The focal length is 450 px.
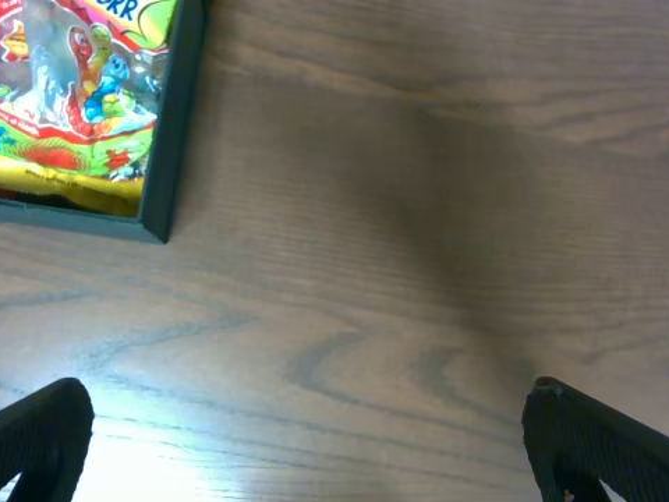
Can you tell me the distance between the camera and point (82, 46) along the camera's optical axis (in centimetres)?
24.8

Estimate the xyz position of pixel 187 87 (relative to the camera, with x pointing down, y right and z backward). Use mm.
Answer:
(-112, -101, -303)

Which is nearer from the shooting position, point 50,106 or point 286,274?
point 50,106

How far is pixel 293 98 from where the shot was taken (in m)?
0.34

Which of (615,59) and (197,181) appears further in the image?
(615,59)

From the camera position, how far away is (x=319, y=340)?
0.33 m

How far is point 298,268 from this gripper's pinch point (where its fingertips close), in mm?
237

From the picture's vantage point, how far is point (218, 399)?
12.07 inches

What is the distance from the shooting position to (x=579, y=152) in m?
0.39

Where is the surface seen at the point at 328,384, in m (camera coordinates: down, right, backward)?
(0.095, -0.005, -0.323)

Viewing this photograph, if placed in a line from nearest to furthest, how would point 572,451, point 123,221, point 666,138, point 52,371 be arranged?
point 572,451, point 123,221, point 52,371, point 666,138

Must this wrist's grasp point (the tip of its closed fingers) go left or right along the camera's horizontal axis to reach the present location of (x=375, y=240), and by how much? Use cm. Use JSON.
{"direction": "right", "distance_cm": 3.7}

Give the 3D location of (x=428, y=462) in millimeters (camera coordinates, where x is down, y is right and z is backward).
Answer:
(152, 67, -331)

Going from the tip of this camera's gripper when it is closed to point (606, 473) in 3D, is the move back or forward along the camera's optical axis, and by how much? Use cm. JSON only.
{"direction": "back", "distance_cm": 2.4}

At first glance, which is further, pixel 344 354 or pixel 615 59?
pixel 615 59

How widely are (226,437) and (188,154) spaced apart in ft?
0.66

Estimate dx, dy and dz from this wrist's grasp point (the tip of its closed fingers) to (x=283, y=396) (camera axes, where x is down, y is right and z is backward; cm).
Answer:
(6.8, -2.9, -22.1)

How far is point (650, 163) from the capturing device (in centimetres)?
40.2

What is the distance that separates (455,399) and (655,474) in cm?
29.2

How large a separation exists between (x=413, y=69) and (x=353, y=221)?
0.14 m

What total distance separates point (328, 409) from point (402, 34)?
11.75 inches

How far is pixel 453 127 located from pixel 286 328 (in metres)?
0.21

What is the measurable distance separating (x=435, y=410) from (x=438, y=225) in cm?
13.8

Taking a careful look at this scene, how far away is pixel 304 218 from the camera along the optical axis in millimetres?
335

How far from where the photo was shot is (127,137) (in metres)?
0.26

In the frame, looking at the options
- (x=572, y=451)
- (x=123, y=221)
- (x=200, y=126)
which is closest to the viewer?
(x=572, y=451)

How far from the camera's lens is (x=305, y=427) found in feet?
1.04
